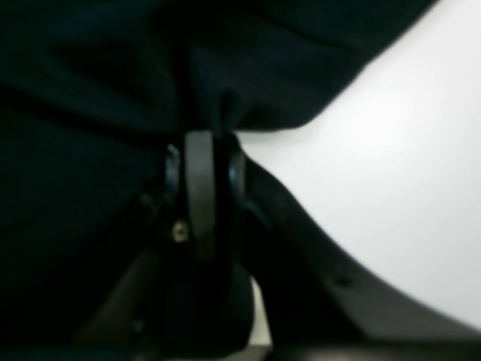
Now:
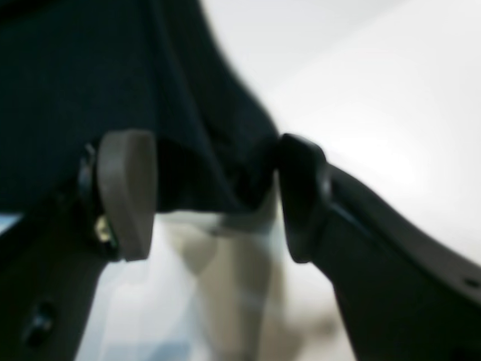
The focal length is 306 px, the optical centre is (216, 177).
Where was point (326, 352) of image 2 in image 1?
out of view
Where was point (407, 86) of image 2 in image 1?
out of view
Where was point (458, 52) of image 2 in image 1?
out of view
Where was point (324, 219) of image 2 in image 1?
on the gripper
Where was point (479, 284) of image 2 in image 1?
on the gripper
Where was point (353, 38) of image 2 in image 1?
out of view
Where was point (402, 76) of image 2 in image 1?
out of view
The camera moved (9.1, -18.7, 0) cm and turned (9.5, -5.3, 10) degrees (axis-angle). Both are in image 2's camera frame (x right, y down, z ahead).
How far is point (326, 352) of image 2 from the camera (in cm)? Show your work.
Match in image 1: out of view, so can't triangulate
Depth by eye ≈ 12.2 cm
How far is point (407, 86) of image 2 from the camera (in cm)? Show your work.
Match in image 1: out of view, so can't triangulate
Depth by eye ≈ 13.1 cm
